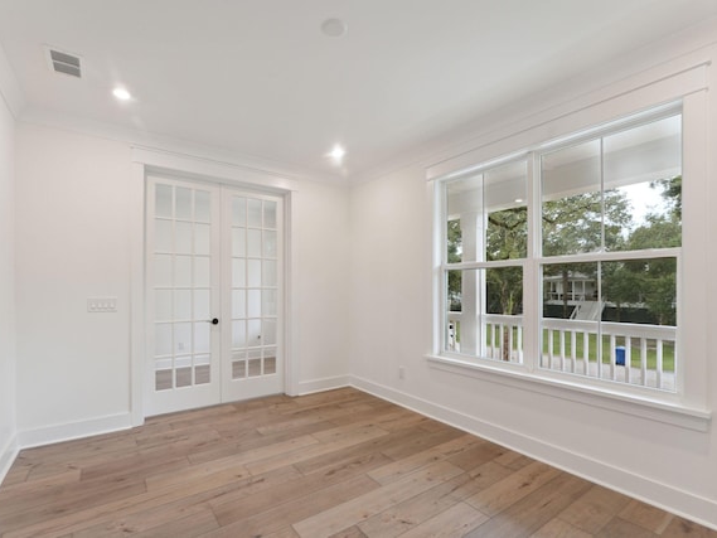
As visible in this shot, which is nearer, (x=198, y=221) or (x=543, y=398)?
(x=543, y=398)

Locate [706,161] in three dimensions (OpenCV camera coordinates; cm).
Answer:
(189, -58, 207)

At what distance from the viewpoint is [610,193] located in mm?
2599

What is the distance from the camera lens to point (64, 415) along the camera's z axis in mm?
2984

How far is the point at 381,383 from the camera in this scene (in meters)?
4.25

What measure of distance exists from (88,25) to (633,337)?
385 centimetres

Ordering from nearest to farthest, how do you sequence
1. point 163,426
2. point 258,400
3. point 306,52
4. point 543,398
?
point 306,52
point 543,398
point 163,426
point 258,400

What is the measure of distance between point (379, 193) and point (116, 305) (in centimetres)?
291

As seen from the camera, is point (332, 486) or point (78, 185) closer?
point (332, 486)

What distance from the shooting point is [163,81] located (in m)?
2.55

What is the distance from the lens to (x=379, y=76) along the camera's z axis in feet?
8.36

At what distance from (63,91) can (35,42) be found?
1.95 feet

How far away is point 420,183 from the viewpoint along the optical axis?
3.84 meters

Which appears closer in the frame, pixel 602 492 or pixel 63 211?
pixel 602 492

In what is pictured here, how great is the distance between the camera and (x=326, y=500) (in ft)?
7.29

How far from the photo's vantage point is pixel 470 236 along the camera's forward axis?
355cm

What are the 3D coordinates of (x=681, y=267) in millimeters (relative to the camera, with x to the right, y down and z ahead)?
(1863, -8, 2197)

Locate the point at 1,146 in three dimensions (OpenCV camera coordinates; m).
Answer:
(-2.46, -0.84, 2.49)

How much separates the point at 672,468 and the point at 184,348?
390cm

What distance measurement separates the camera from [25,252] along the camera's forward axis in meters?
2.86

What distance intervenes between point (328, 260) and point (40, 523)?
332 cm

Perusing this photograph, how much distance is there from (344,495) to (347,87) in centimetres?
273

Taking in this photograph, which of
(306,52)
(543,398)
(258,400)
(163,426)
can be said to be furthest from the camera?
(258,400)
